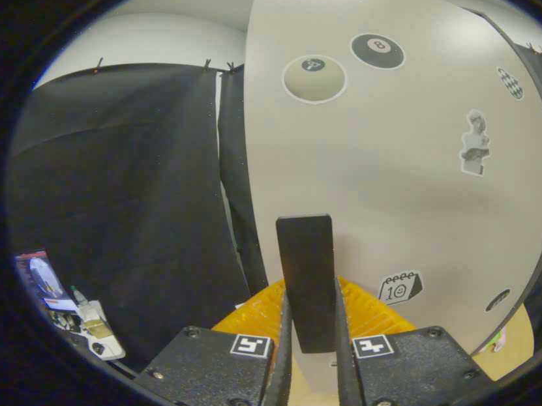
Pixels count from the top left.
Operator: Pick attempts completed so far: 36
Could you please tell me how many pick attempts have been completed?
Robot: So far, 36 pick attempts have been completed.
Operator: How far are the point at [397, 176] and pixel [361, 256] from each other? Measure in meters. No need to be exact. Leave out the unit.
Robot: 0.09
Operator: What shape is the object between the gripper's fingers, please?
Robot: It is a long rectangular block.
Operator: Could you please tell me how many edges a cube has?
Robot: Twelve edges.
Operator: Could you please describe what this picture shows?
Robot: A gripper with orange parts holds a dark rectangular block in front of a pale surface decorated with black-and-white pictures, with black sheets hanging to the left.
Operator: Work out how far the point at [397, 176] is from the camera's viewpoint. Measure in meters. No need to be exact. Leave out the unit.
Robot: 0.15
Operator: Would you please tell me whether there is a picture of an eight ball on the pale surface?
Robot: Yes, there is.
